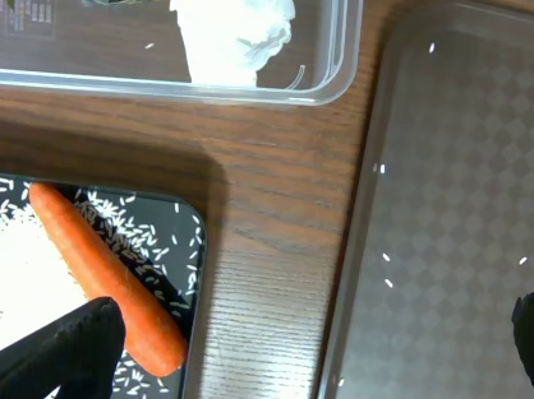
fingertip offset to the carrot at (153, 343) ... Left 98 mm, down 129 mm and forward 104 mm
